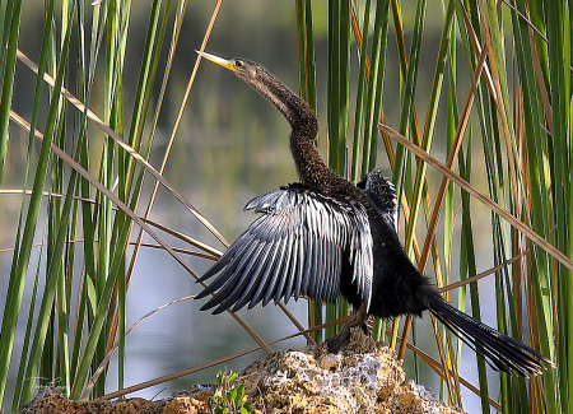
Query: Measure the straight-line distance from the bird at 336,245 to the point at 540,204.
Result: 1.1 feet.
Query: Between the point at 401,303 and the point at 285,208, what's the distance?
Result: 0.9 feet.
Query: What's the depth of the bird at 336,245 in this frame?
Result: 4.7 feet.
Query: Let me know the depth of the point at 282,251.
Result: 4.5 feet.
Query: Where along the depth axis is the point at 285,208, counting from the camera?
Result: 4.7 feet.
